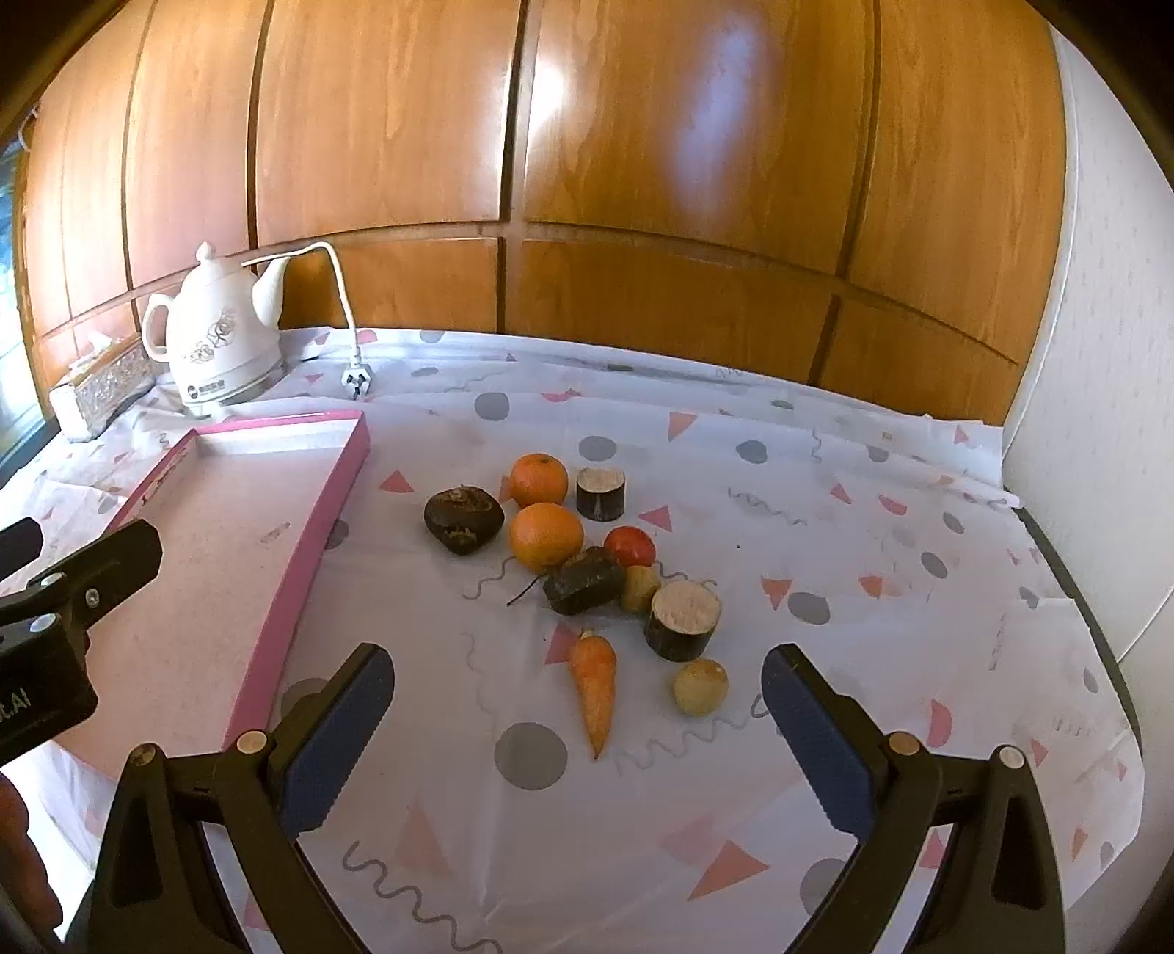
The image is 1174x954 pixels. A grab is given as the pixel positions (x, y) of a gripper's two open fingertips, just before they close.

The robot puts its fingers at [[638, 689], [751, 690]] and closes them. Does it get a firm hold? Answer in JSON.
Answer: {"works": true}

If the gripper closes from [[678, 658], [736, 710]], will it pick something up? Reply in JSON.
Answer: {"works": false, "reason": "blocked"}

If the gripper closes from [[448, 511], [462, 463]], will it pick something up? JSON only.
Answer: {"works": false, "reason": "finger_hits_object"}

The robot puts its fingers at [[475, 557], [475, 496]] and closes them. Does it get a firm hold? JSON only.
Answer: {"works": true}

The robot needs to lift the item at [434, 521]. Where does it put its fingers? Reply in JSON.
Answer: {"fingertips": [[415, 545], [498, 496]]}

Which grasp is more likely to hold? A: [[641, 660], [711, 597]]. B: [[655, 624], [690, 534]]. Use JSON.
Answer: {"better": "A", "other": "finger_hits_object"}

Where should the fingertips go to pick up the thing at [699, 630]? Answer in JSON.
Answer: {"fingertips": [[624, 666], [726, 595]]}

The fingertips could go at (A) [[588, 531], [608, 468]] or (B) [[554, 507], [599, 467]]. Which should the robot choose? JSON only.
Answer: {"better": "A", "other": "slips"}

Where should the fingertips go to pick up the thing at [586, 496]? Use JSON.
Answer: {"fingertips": [[586, 519], [629, 484]]}

